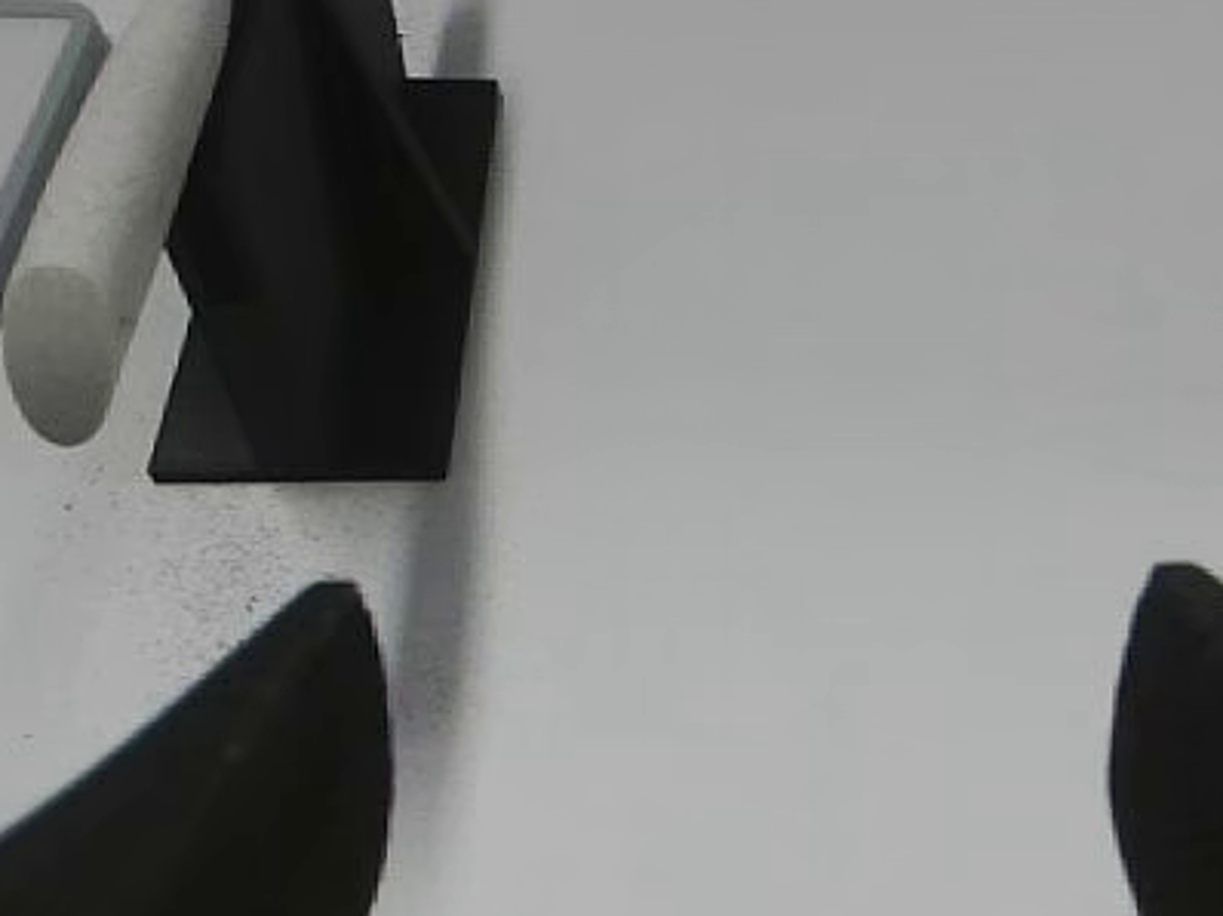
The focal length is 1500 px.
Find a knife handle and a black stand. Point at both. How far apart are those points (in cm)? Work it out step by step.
Knife handle: pixel (106, 210), depth ≈ 26.3 cm
Black stand: pixel (330, 216), depth ≈ 39.4 cm
Difference across the image ≈ 1.3 cm
Depth difference = 39.4 − 26.3 = 13.1 cm
Distance = √(difference across the image² + depth difference²) = √(1.3² + 13.1²) = 13.2 cm
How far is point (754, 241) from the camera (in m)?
0.460
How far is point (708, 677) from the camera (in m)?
0.373
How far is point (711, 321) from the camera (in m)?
0.440
